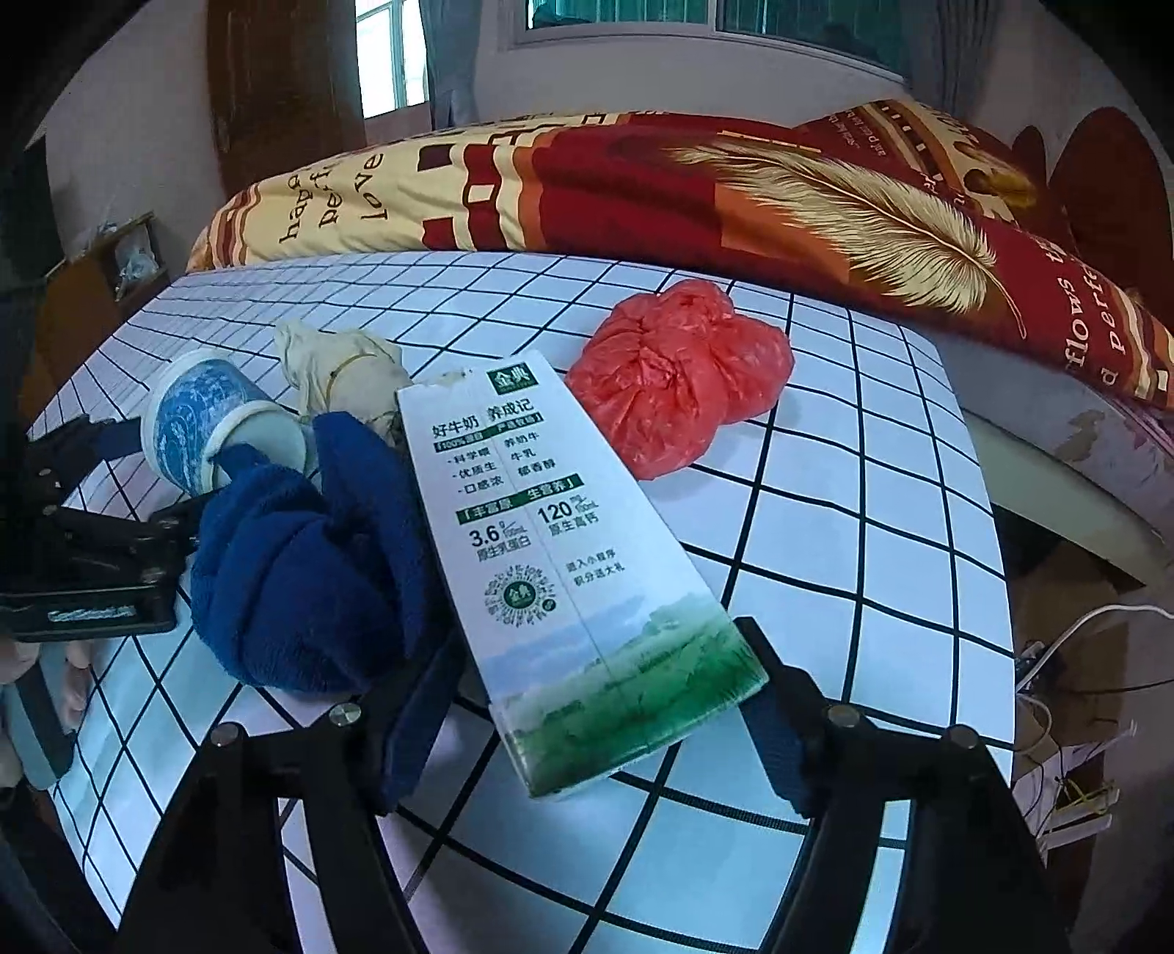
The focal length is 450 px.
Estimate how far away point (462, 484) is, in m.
0.106
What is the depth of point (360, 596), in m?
0.100
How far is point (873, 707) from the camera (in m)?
0.107
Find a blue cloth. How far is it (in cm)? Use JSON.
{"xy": [315, 591], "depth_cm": 9.6}
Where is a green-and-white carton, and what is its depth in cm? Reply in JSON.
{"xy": [605, 647], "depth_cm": 8.4}
